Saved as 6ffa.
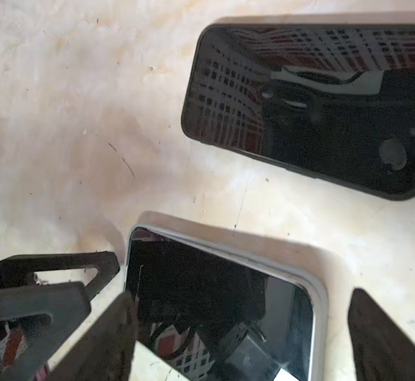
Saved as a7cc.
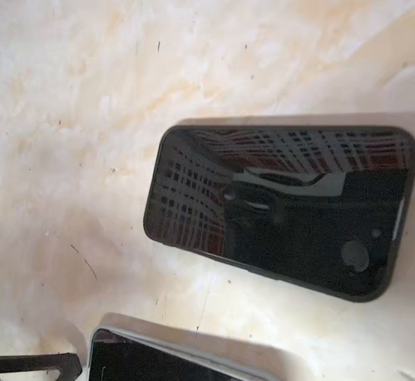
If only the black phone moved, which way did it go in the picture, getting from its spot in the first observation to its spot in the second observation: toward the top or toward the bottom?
Toward the bottom.
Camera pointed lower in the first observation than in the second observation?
Yes.
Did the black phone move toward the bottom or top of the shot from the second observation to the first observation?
Top.
